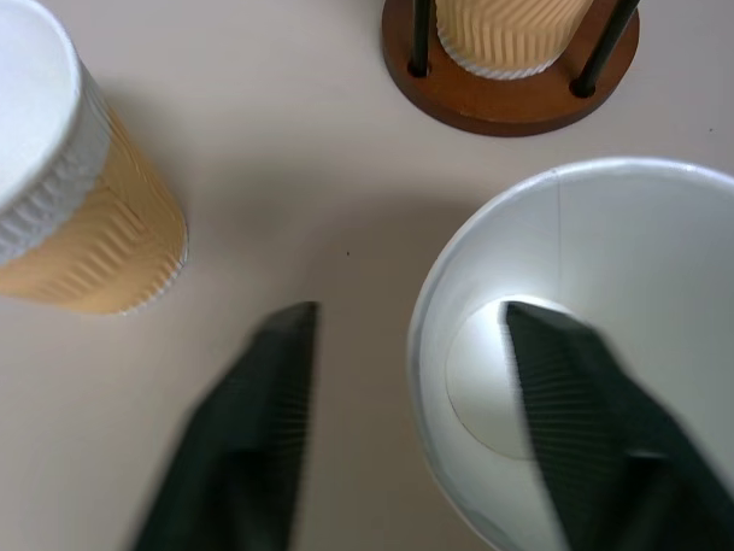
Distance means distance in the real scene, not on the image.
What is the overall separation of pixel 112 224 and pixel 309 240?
0.241 ft

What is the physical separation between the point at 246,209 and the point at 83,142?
0.280 ft

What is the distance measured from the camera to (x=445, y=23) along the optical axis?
183 millimetres

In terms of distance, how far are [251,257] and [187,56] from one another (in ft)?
0.349

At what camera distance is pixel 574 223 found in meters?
0.114

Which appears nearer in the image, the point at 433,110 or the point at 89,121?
the point at 89,121

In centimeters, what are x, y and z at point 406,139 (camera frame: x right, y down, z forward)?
(1.7, -5.7, 19.9)

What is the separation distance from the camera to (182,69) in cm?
21.6

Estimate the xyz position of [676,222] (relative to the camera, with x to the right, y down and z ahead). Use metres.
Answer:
(0.068, -0.012, 0.104)

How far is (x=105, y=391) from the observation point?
0.175m

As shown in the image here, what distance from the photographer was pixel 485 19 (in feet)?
0.538

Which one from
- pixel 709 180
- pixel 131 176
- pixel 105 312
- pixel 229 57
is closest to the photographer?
pixel 709 180

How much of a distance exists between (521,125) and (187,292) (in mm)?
147

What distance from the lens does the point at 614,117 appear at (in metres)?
0.196

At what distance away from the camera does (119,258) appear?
0.144m

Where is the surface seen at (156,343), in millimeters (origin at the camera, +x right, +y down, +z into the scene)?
(-80, 26, 180)

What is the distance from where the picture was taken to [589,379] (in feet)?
0.228

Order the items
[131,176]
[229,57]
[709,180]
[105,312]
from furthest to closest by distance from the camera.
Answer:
[229,57]
[105,312]
[131,176]
[709,180]

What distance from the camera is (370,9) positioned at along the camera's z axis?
220mm

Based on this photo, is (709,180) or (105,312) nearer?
(709,180)

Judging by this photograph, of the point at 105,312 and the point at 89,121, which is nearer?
the point at 89,121

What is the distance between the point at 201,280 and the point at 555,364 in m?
0.143
